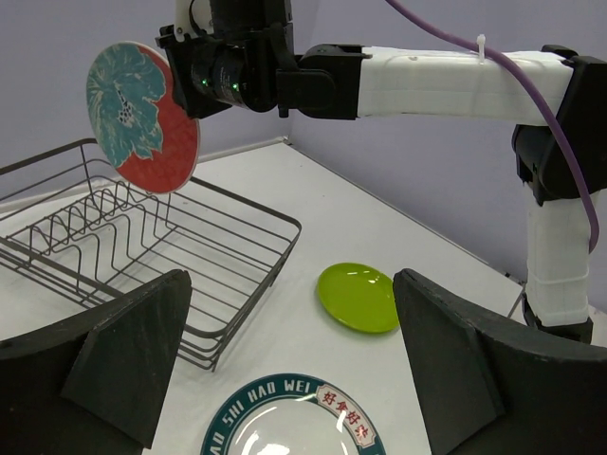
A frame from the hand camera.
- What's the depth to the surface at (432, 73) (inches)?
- 12.6in.
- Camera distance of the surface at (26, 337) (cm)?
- The depth is 8.0cm.
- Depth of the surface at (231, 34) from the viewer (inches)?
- I'd say 13.0in.
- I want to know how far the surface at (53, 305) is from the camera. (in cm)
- 48.3cm from the camera.
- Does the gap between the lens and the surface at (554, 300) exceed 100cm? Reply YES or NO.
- NO
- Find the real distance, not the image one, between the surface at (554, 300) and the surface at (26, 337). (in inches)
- About 20.4in.
